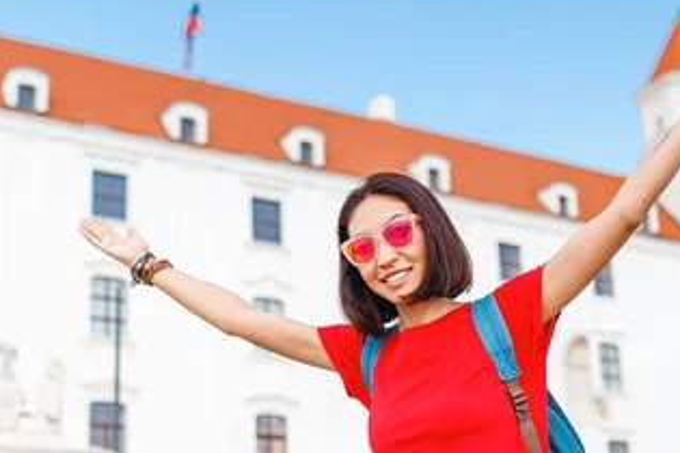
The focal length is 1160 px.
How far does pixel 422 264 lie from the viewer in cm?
351

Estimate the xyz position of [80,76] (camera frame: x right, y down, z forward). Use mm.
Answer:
(-8242, -4759, 37231)

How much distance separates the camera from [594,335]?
4073cm

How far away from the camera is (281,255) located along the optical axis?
35317 millimetres

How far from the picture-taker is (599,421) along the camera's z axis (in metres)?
39.7

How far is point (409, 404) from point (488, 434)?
26 cm

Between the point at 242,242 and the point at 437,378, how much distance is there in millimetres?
31603

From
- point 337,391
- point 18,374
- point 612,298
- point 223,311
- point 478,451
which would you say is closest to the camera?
point 478,451

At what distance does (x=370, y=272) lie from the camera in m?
3.57

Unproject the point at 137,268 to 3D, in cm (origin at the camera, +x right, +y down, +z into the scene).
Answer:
(-76, 16, 432)

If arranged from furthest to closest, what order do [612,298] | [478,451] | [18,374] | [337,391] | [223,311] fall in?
[612,298] > [337,391] > [18,374] > [223,311] > [478,451]

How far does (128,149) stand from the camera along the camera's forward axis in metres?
33.7

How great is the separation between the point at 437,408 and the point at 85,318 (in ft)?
95.1

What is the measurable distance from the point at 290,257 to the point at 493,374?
32.3 m

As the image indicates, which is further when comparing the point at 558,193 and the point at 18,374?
the point at 558,193

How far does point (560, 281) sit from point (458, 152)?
41.9 metres

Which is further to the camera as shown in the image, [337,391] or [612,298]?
[612,298]

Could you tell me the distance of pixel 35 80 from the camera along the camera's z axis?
33561 mm

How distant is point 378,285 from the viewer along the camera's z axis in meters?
3.57

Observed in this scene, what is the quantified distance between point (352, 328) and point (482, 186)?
1548 inches

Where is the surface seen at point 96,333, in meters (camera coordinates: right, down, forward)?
(-6.60, 2.89, 31.24)

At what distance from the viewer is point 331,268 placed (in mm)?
36455

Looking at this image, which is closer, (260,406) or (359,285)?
(359,285)
